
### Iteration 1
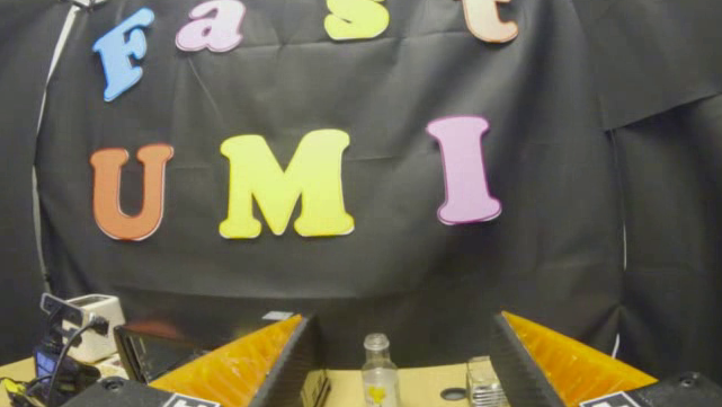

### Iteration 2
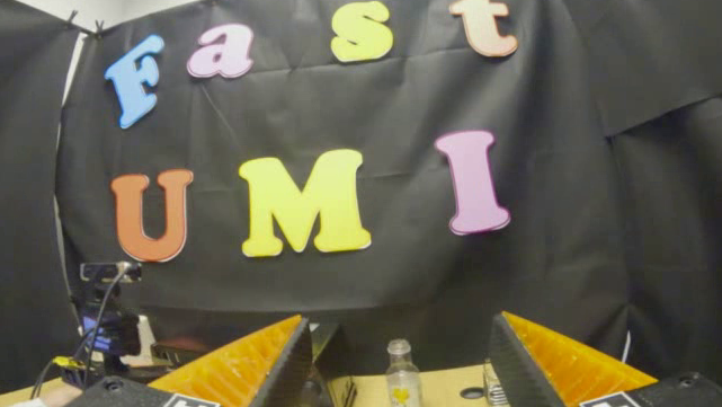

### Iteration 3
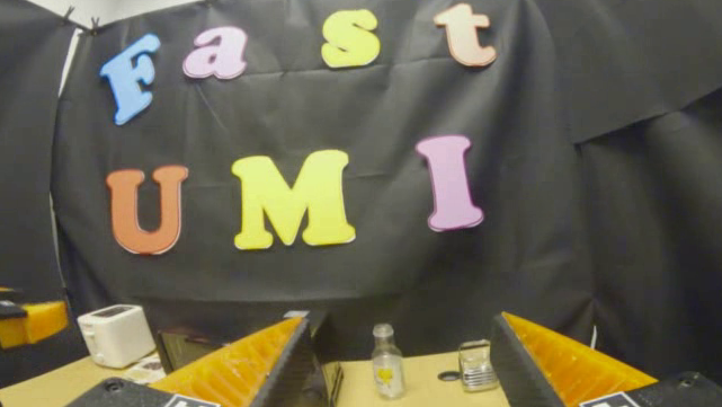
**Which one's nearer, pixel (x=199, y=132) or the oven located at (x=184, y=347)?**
The oven located at (x=184, y=347).

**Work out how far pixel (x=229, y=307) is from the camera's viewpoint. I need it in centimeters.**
Around 99.5 centimeters.

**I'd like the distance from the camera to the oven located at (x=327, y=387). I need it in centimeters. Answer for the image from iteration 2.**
Around 53.8 centimeters.

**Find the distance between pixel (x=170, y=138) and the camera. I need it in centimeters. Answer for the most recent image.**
Around 105.6 centimeters.

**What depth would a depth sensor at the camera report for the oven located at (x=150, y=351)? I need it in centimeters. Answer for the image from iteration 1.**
Around 57.0 centimeters.

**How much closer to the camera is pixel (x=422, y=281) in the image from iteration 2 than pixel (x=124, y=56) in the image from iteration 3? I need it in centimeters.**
14.5 centimeters.

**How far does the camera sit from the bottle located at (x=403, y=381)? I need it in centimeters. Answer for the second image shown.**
Around 58.4 centimeters.

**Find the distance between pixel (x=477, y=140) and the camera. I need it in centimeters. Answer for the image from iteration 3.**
Around 102.6 centimeters.

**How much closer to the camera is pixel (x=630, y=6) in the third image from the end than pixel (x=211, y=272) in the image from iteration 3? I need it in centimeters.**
41.8 centimeters.

